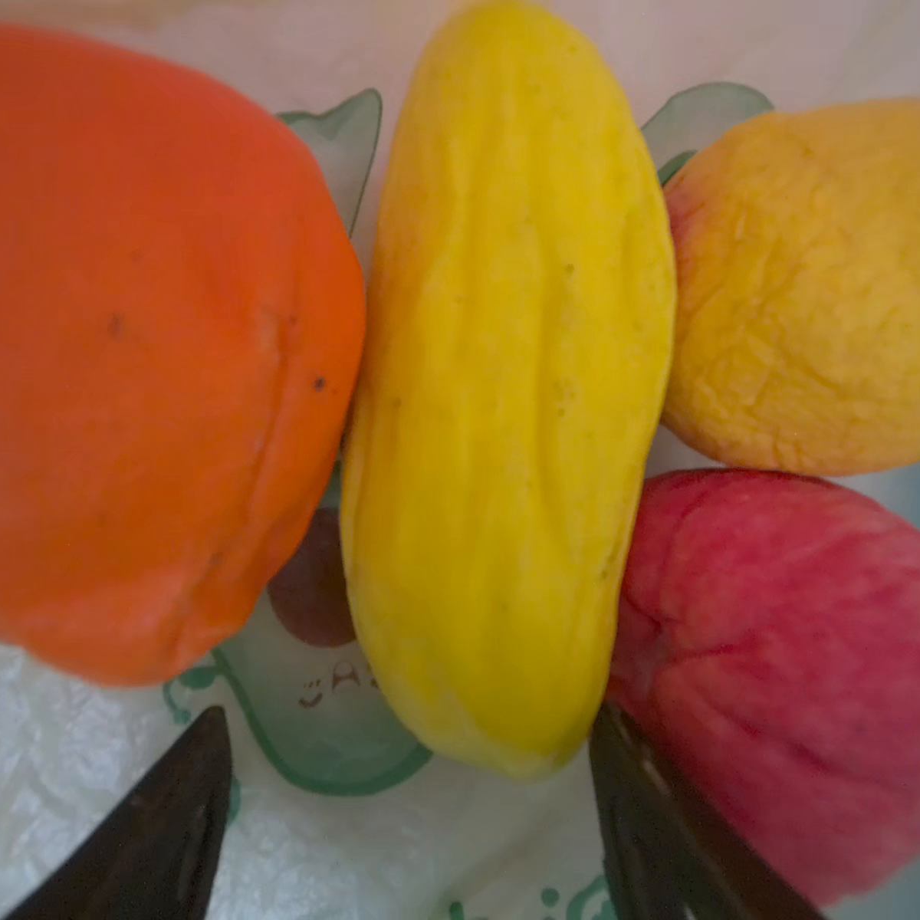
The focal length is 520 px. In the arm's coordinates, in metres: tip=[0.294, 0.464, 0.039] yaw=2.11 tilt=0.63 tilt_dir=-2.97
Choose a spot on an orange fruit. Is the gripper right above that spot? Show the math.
Orange fruit: at (8, 342)
Spot straight below the gripper: (380, 694)
Gap right in the image ≈ -0.052 m
Gap up in the image ≈ 0.054 m
Image right, in the arm's axes = (cos(yaw), sin(yaw)) = (cos(2.11), sin(2.11)) = (-0.513, 0.858)
Image up, in the arm's axes = (-sin(yaw), cos(yaw)) = (-0.858, -0.513)
Move = gap right × image right + gap up × image up = -0.052 × (-0.513, 0.858) + 0.054 × (-0.858, -0.513) = (-0.020, -0.072) m
New position = tip + move = (0.294, 0.464) + (-0.020, -0.072) = (0.274, 0.392) m
Distance to move = √((-0.020)² + (-0.072)²) = 0.075 m
Lined up (within 0.02 m)? 0.075 ≥ 0.02, so no
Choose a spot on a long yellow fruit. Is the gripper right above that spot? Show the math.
Long yellow fruit: at (502, 399)
Spot straight below the gripper: (380, 694)
Gap right in the image ≈ 0.005 m
Gap up in the image ≈ 0.052 m
Image right, in the arm's axes = (cos(yaw), sin(yaw)) = (cos(2.11), sin(2.11)) = (-0.513, 0.858)
Image up, in the arm's axes = (-sin(yaw), cos(yaw)) = (-0.858, -0.513)
Move = gap right × image right + gap up × image up = 0.005 × (-0.513, 0.858) + 0.052 × (-0.858, -0.513) = (-0.047, -0.022) m
New position = tip + move = (0.294, 0.464) + (-0.047, -0.022) = (0.247, 0.442) m
Distance to move = √((-0.047)² + (-0.022)²) = 0.052 m
Lined up (within 0.02 m)? 0.052 ≥ 0.02, so no
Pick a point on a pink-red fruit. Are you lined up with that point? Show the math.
Pink-red fruit: at (805, 677)
Spot straight below the gripper: (380, 694)
Gap right in the image ≈ 0.049 m
Gap up in the image ≈ 0.015 m
Image right, in the arm's axes = (cos(yaw), sin(yaw)) = (cos(2.11), sin(2.11)) = (-0.513, 0.858)
Image up, in the arm's axes = (-sin(yaw), cos(yaw)) = (-0.858, -0.513)
Move = gap right × image right + gap up × image up = 0.049 × (-0.513, 0.858) + 0.015 × (-0.858, -0.513) = (-0.038, 0.034) m
New position = tip + move = (0.294, 0.464) + (-0.038, 0.034) = (0.256, 0.498) m
Distance to move = √((-0.038)² + 0.034²) = 0.051 m
Lined up (within 0.02 m)? 0.051 ≥ 0.02, so no
